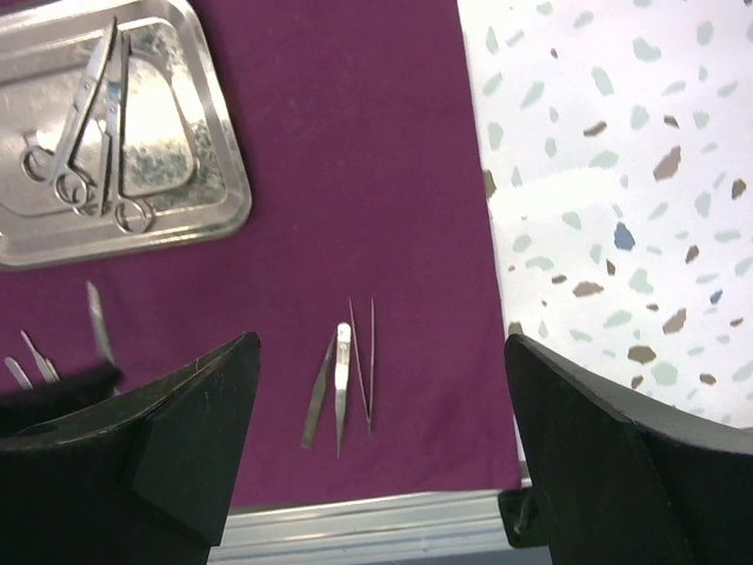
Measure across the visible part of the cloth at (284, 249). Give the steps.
Actual span ≈ 34.3 cm
Opposite edges: (56, 267), (489, 233)
Apparent span = sqrt((489 - 56)^2 + (267 - 233)^2) = 434 px
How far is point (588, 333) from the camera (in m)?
0.353
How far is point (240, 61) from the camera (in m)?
0.294
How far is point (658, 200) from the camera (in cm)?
30.7
